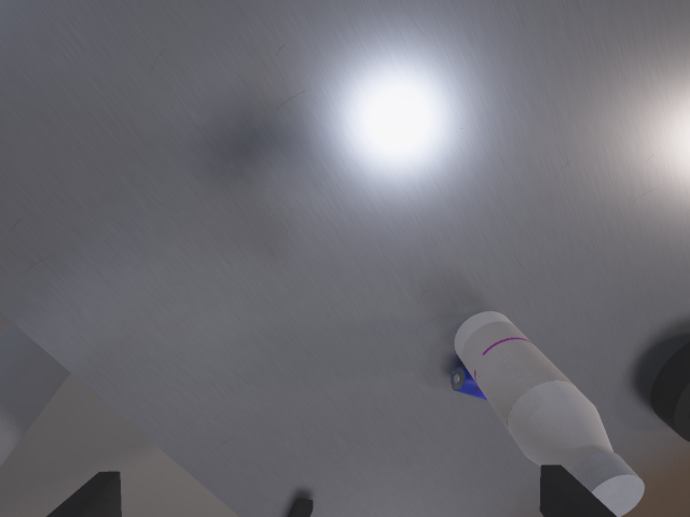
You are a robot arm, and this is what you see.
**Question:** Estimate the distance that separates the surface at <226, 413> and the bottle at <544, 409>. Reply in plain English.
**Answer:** It's about 21.4 centimeters.

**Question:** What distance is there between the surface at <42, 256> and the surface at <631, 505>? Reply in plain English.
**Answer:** ~33.7 centimeters

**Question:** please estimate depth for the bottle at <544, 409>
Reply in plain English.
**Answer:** 21.6 centimeters.

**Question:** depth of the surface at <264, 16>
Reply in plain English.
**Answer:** 21.5 centimeters from the camera.

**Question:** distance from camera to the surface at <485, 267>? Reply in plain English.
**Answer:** Maybe 29.0 centimeters.

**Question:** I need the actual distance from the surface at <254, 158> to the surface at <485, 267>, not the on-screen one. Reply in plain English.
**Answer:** approx 17.2 centimeters

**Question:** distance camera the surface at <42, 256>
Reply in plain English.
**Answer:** 24.5 centimeters from the camera.

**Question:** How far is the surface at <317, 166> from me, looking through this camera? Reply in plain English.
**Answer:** Looks like 24.7 centimeters.

